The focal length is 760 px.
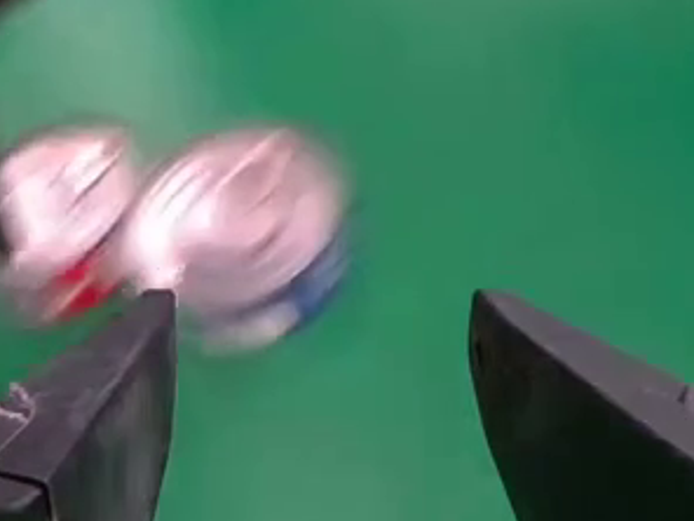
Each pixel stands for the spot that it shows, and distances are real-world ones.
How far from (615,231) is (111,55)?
0.27 metres

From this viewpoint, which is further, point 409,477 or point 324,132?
point 324,132

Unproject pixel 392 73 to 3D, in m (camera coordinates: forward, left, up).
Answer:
(0.354, -0.020, 0.087)

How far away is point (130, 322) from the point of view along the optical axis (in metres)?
0.09

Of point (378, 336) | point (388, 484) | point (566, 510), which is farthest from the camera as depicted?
point (378, 336)

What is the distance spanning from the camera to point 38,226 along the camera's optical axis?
0.973 feet

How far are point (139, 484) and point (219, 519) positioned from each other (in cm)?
18.3

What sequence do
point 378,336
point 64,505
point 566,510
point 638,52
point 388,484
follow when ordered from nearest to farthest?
point 64,505 < point 566,510 < point 388,484 < point 378,336 < point 638,52

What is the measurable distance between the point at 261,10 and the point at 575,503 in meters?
0.36

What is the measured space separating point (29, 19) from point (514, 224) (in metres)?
0.32

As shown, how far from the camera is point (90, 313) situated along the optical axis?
0.31 m

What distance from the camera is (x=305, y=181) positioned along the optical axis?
11.39 inches

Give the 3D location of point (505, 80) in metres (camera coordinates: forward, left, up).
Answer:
(0.337, -0.068, 0.079)

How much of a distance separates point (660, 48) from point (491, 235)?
11.7 centimetres

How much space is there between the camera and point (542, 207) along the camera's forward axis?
0.977ft

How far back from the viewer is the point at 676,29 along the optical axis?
0.34 meters

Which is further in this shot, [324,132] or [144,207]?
[324,132]

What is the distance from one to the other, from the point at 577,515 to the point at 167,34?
37.2cm

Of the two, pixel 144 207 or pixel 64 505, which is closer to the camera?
pixel 64 505

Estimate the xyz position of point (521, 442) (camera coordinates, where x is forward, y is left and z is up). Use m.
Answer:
(0.096, -0.021, -0.022)

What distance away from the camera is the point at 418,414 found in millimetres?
262

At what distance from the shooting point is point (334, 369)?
0.907ft

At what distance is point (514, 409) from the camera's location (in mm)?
97
